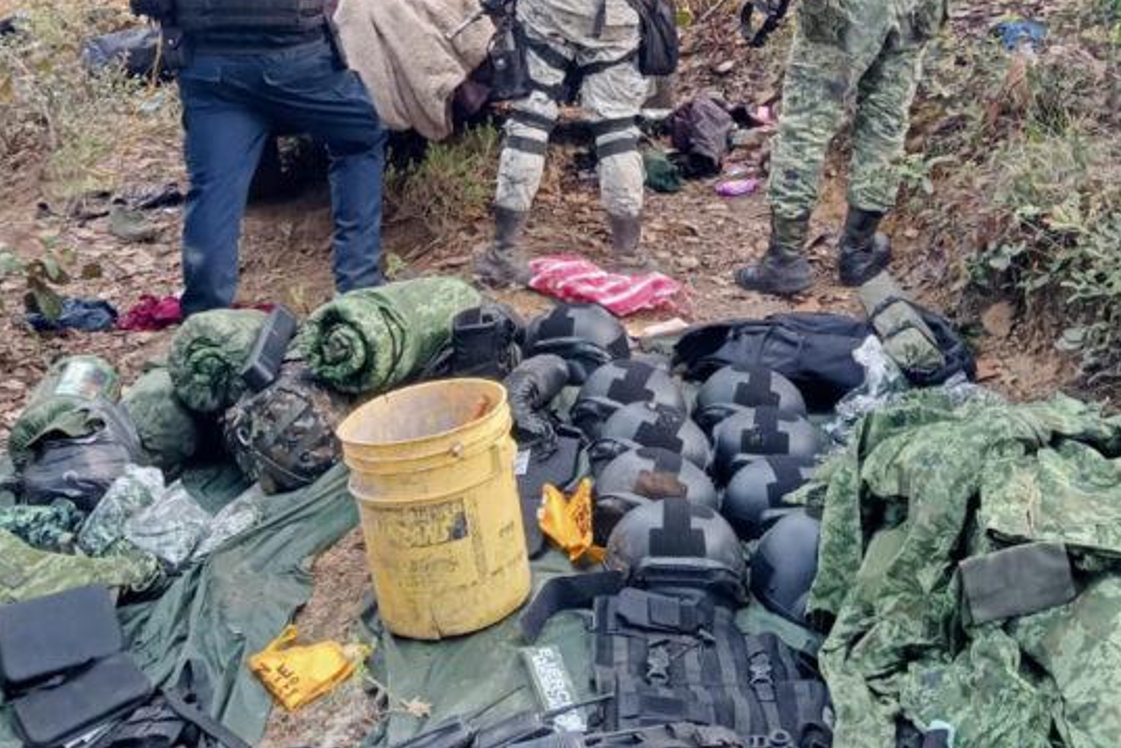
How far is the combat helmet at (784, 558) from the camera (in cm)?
334.6
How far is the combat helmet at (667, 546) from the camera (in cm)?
329.7
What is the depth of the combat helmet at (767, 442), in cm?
384.8
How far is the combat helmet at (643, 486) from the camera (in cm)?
354.1
